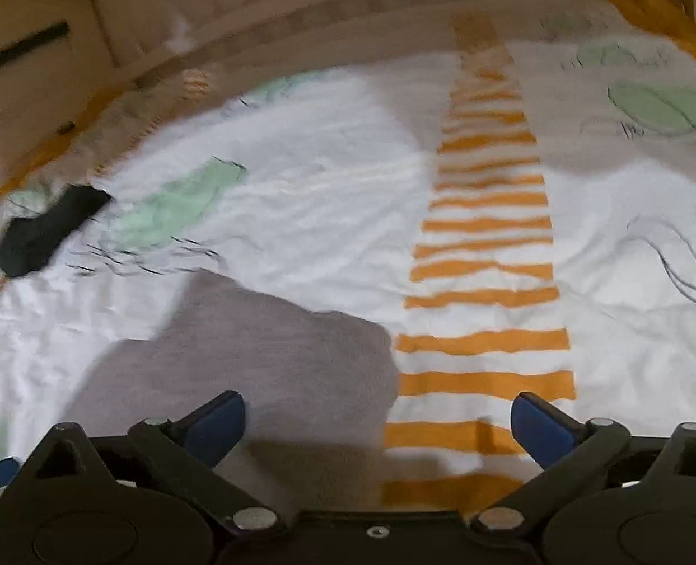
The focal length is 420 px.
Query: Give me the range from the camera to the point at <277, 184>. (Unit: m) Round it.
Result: approx. 0.44 metres
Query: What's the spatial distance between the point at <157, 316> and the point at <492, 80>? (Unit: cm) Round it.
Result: approx. 50 centimetres
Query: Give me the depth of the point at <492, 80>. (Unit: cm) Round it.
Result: approx. 50 centimetres
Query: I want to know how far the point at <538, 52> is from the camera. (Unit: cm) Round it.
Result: approx. 58 centimetres
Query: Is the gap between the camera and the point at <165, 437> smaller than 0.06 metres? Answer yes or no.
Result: no
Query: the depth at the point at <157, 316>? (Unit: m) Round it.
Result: approx. 0.32 metres
